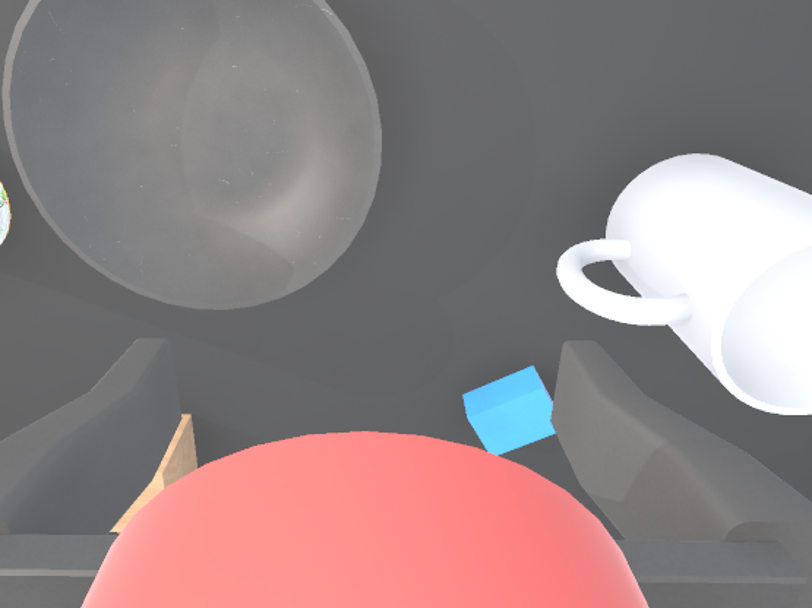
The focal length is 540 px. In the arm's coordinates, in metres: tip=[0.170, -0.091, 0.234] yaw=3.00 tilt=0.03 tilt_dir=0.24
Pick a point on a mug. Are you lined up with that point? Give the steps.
Mug: pixel (710, 256)
Going straight down, the gripper lands at: (375, 189)
Gap right in the picture ≈ 0.118 m
Gap up in the picture ≈ 0.002 m
Picture right, in the arm's axes = (cos(yaw), sin(yaw)) = (cos(3.00), sin(3.00)) = (-0.990, 0.141)
Picture up, in the arm's axes = (-sin(yaw), cos(yaw)) = (-0.141, -0.990)
Move = gap right × picture right + gap up × picture up = 0.118 × (-0.990, 0.141) + 0.002 × (-0.141, -0.990) = (-0.117, 0.015) m
Goal = tip + move = (0.170, -0.091) + (-0.117, 0.015) = (0.053, -0.076) m
Length of the move = √((-0.117)² + 0.015²) = 0.118 m
Lined up (within 0.02 m)? 0.118 ≥ 0.02, so no
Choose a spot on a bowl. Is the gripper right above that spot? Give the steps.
Bowl: pixel (192, 119)
Going straight down, the gripper lands at: (375, 189)
Gap right in the picture ≈ -0.085 m
Gap up in the picture ≈ 0.034 m
Picture right, in the arm's axes = (cos(yaw), sin(yaw)) = (cos(3.00), sin(3.00)) = (-0.990, 0.141)
Picture up, in the arm's axes = (-sin(yaw), cos(yaw)) = (-0.141, -0.990)
Move = gap right × picture right + gap up × picture up = -0.085 × (-0.990, 0.141) + 0.034 × (-0.141, -0.990) = (0.079, -0.046) m
Goal = tip + move = (0.170, -0.091) + (0.079, -0.046) = (0.249, -0.137) m
Length of the move = √(0.079² + (-0.046)²) = 0.091 m
Lined up (within 0.02 m)? 0.091 ≥ 0.02, so no
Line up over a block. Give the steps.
Block: pixel (511, 411)
Going straight down, the gripper lands at: (375, 189)
Gap right in the picture ≈ 0.074 m
Gap up in the picture ≈ -0.115 m
Picture right, in the arm's axes = (cos(yaw), sin(yaw)) = (cos(3.00), sin(3.00)) = (-0.990, 0.141)
Picture up, in the arm's axes = (-sin(yaw), cos(yaw)) = (-0.141, -0.990)
Move = gap right × picture right + gap up × picture up = 0.074 × (-0.990, 0.141) + (-0.115) × (-0.141, -0.990) = (-0.057, 0.124) m
Goal = tip + move = (0.170, -0.091) + (-0.057, 0.124) = (0.113, 0.033) m
Length of the move = √((-0.057)² + 0.124²) = 0.136 m
Lined up already (within 0.02 m)? 0.136 ≥ 0.02, so no
